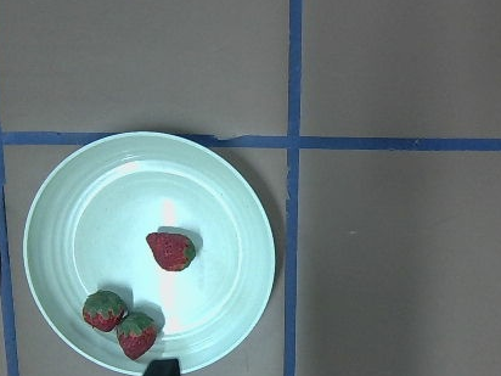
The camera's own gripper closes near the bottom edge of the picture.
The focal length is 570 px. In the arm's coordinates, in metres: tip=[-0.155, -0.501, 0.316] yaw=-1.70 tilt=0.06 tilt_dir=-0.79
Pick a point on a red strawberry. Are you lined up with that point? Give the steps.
Red strawberry: at (172, 248)
Spot straight below the gripper: (318, 222)
Offset right in the picture ~ -0.115 m
Offset up in the picture ~ -0.015 m
Picture right, in the arm's axes = (cos(yaw), sin(yaw)) = (cos(-1.70), sin(-1.70)) = (-0.129, -0.992)
Picture up, in the arm's axes = (-sin(yaw), cos(yaw)) = (0.992, -0.129)
Move = offset right * picture right + offset up * picture up = -0.115 * (-0.129, -0.992) + (-0.015) * (0.992, -0.129) = (0.000, 0.116) m
Goal = tip + move = (-0.155, -0.501) + (0.000, 0.116) = (-0.155, -0.385) m
Length of the move = sqrt(0.000**2 + 0.116**2) = 0.116 m
Lined up (within 0.02 m)? 0.116 >= 0.02, so no
